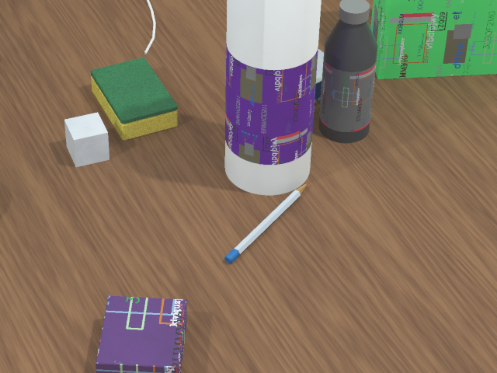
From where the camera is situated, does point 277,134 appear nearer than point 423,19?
Yes

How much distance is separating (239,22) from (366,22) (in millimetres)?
170

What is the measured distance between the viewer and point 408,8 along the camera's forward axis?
1.440 m

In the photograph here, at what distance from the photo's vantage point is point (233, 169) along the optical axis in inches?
52.99

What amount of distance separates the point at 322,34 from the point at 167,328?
526 millimetres

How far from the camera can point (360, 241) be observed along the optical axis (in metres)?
1.296

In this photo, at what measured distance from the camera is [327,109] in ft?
4.573

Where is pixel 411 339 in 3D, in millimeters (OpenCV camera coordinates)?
(146, 138, 1199)

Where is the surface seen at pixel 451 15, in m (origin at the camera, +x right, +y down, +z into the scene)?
(0.221, -0.186, 1.452)

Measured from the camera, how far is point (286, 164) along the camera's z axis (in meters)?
1.323

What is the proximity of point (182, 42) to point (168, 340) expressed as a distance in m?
0.496

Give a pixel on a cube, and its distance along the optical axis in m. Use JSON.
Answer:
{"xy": [87, 139], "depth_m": 1.354}

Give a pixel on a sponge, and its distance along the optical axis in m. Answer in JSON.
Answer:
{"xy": [133, 99], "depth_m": 1.415}

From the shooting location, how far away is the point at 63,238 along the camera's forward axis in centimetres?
129.0

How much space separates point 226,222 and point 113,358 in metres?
0.229

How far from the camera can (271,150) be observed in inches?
51.45

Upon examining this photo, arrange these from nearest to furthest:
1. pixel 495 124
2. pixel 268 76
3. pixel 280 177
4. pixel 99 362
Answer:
pixel 99 362 → pixel 268 76 → pixel 280 177 → pixel 495 124

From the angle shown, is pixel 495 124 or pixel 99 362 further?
pixel 495 124

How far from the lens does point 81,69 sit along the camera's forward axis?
1502 millimetres
